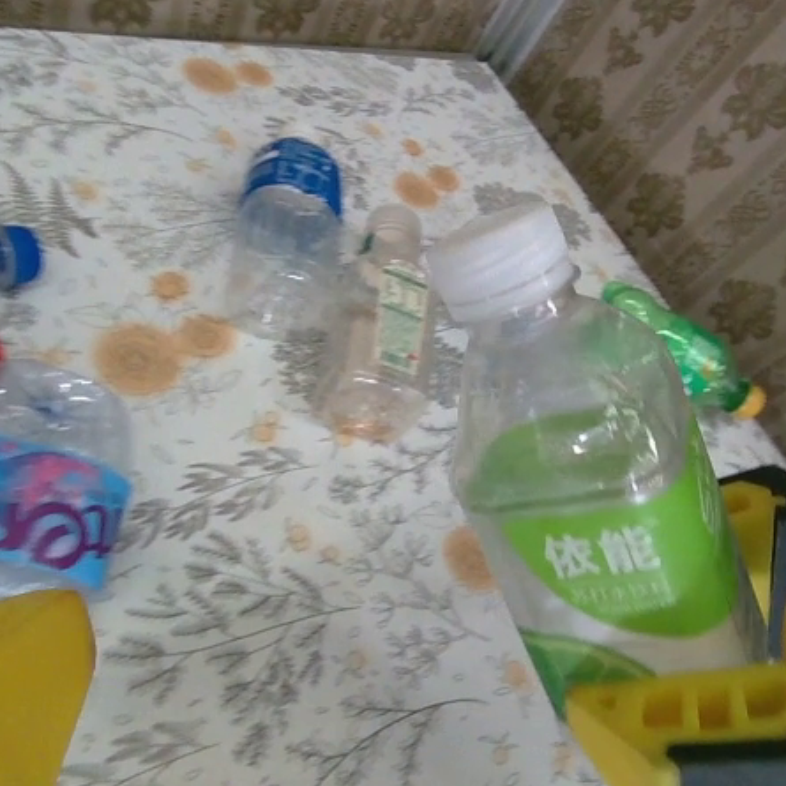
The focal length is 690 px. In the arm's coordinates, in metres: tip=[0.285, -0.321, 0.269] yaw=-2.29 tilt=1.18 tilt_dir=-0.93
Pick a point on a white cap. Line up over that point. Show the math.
White cap: at (498, 260)
Going straight down, the gripper lands: below the image
Offset right in the image ≈ 0.018 m
Offset up in the image ≈ 0.082 m
Image right, in the arm's axes = (cos(yaw), sin(yaw)) = (cos(-2.29), sin(-2.29)) = (-0.659, -0.752)
Image up, in the arm's axes = (-sin(yaw), cos(yaw)) = (0.752, -0.659)
Move = offset right * image right + offset up * image up = 0.018 * (-0.659, -0.752) + 0.082 * (0.752, -0.659) = (0.050, -0.068) m
Goal = tip + move = (0.285, -0.321) + (0.050, -0.068) = (0.335, -0.389) m
Length of the move = sqrt(0.050^2 + (-0.068)^2) = 0.084 m
Lined up to begin with (within 0.02 m)? 0.084 >= 0.02, so no
